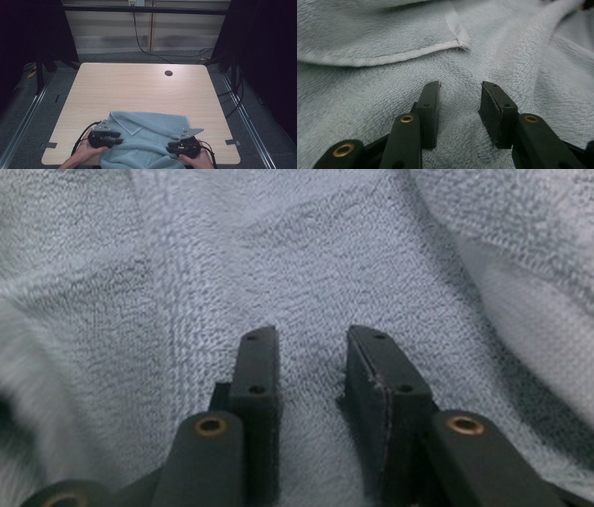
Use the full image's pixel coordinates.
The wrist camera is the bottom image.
Input: Find the depth of the spot at (x=221, y=262). (in mm) Answer in JSON.
Output: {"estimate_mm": 151}
Input: Tell me the distance from the viewpoint to the terry at (x=330, y=232). (in mm) Answer in JSON.
Output: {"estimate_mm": 166}
Input: Quick check: how far is the spot at (x=21, y=310) from the terry at (x=330, y=232) (mm)? Answer in JSON.
Output: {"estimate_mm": 127}
Input: Judging by depth only, is the spot at (x=572, y=202) nearer to the viewer than the spot at (x=21, y=310)? Answer in JSON.
Output: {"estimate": true}
Input: Please verify whether the lens is less than 33 millimetres from the spot at (x=216, y=428). Answer in JSON.
Output: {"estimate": false}
